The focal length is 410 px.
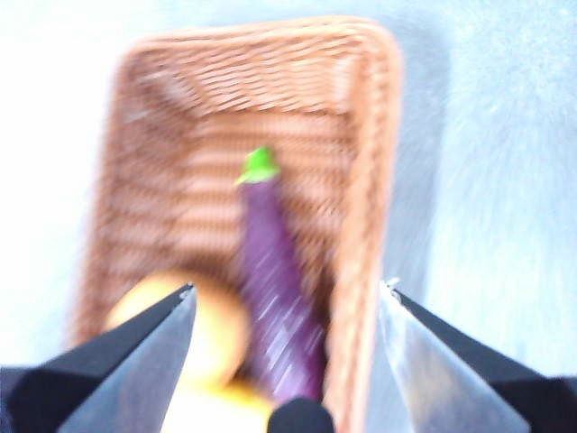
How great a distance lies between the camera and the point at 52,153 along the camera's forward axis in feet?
1.225

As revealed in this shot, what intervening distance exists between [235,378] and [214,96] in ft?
0.852

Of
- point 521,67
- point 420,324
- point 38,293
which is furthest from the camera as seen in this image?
point 38,293

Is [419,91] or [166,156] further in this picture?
[166,156]

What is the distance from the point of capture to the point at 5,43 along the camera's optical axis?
41.6cm

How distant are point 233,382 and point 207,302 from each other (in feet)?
0.615

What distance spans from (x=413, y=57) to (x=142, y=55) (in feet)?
0.585

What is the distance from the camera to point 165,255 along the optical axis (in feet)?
0.995

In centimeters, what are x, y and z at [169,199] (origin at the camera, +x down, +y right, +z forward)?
(-1.2, -9.5, 30.5)

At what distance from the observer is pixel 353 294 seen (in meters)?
0.209

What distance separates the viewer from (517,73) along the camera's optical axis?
248 mm

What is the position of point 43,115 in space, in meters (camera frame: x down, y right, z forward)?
(-0.093, -0.236, 0.383)

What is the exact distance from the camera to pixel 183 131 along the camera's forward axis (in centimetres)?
30.6

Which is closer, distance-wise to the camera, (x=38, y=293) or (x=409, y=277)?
(x=409, y=277)

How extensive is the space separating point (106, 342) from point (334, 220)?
210mm

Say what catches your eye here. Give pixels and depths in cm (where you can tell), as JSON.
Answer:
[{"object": "yellow vegetable", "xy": [217, 409], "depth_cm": 5.3}, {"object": "purple eggplant", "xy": [275, 289]}]

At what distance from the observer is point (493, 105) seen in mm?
251

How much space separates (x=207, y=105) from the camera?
30.5 cm
